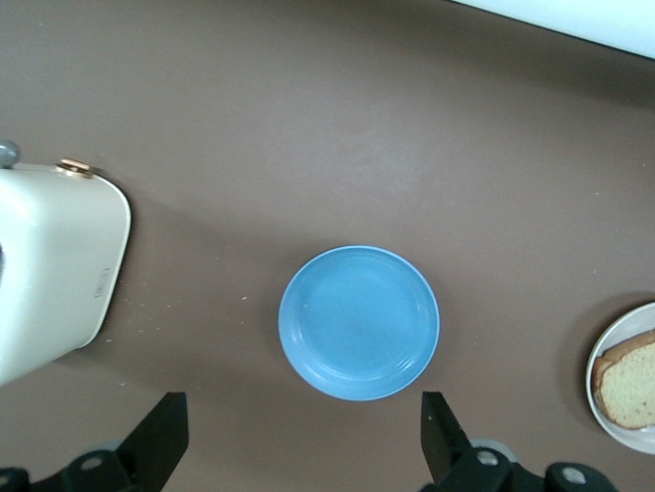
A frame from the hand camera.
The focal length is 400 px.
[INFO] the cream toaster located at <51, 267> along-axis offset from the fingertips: 22 cm
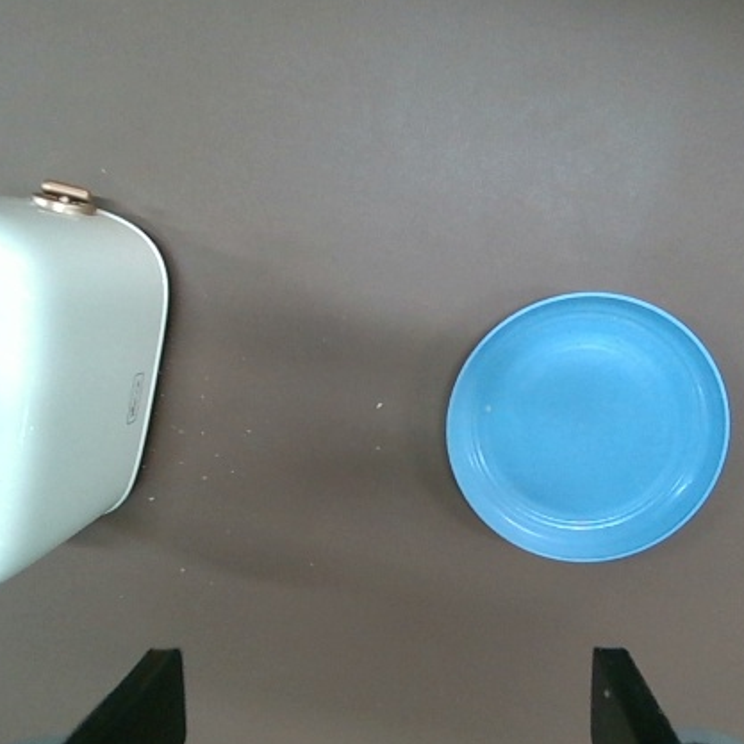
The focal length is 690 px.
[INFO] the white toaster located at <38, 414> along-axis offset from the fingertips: 21 cm
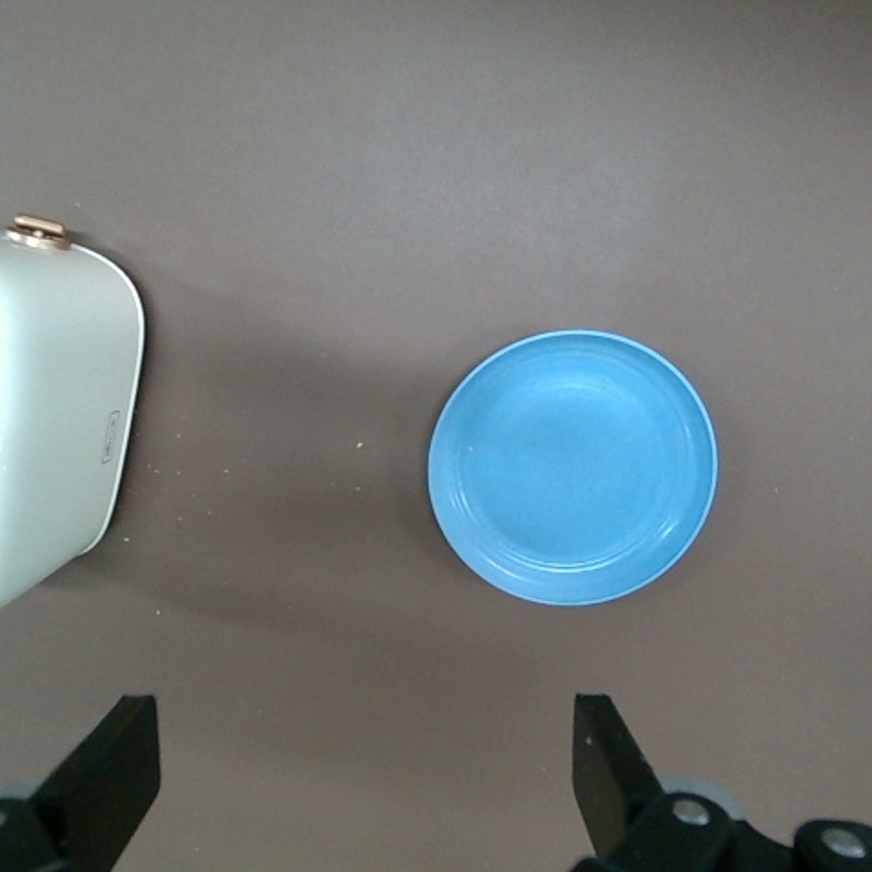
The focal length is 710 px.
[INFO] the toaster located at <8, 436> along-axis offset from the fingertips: 21 cm
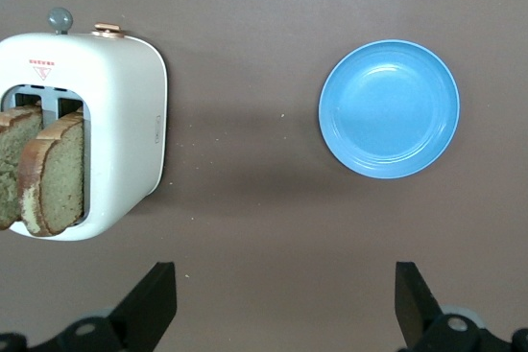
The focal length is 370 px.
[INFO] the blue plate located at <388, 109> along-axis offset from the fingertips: 38 cm
